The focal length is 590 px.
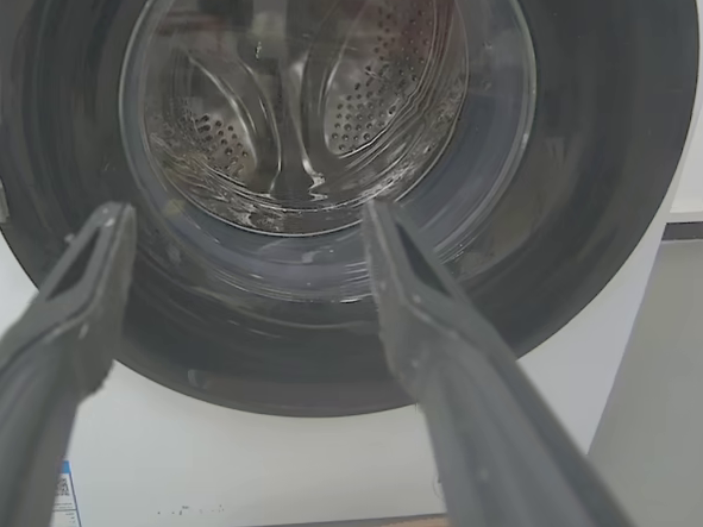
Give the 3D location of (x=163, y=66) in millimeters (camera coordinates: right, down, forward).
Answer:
(-140, -147, 412)

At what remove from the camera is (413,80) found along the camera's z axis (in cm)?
49.0

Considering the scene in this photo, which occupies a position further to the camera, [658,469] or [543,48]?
[658,469]

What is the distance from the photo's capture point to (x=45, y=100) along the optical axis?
0.361m

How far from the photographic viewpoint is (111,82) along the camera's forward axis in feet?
1.264

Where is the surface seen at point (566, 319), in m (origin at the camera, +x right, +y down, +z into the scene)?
(0.170, 0.043, 0.508)

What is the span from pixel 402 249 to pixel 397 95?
0.430 m

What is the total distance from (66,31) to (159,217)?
16.3cm

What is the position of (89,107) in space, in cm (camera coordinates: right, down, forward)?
(-18.4, -10.9, 38.3)

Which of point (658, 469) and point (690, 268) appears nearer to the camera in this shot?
point (658, 469)

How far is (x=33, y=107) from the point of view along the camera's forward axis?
359 millimetres

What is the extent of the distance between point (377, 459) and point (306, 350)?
202 mm

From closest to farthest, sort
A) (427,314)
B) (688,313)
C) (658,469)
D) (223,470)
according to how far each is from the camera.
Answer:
(427,314)
(223,470)
(658,469)
(688,313)

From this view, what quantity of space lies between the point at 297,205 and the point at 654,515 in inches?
22.62

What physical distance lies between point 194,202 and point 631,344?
814 millimetres

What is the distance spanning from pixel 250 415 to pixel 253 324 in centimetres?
13.2

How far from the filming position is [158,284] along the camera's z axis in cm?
45.2

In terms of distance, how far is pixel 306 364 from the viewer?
0.505m

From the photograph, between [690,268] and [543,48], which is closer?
[543,48]

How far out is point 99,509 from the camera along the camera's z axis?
61.3cm

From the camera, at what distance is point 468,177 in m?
0.521

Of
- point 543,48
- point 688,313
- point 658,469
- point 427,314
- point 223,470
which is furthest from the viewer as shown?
point 688,313

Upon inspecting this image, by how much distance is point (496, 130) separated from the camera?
1.620 ft
